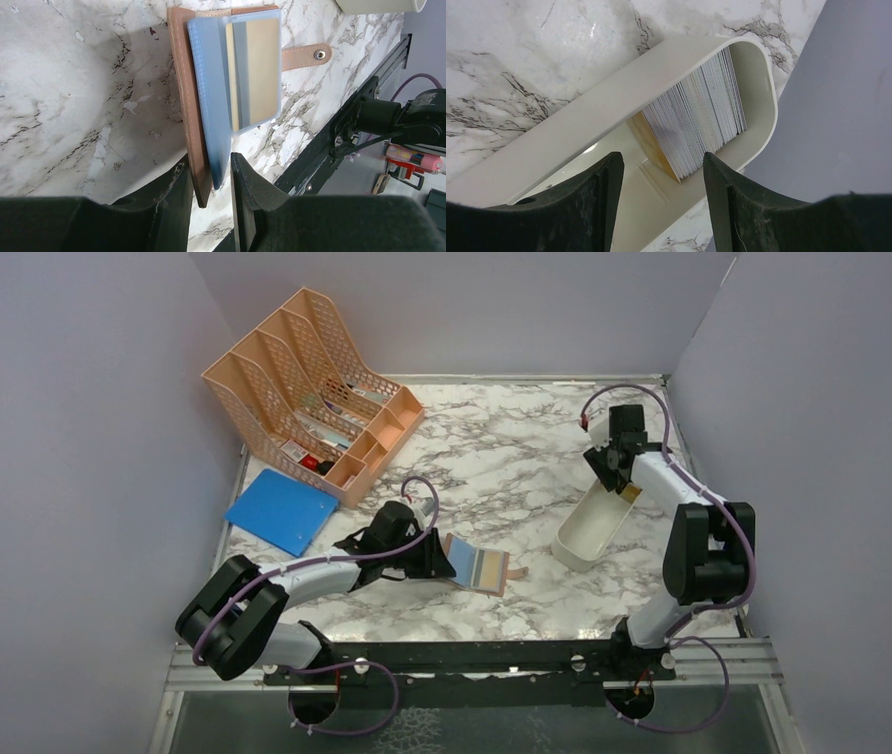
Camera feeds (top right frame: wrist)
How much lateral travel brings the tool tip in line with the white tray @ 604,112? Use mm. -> left by 34 millimetres
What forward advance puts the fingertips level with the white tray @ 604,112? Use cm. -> about 1.4 centimetres
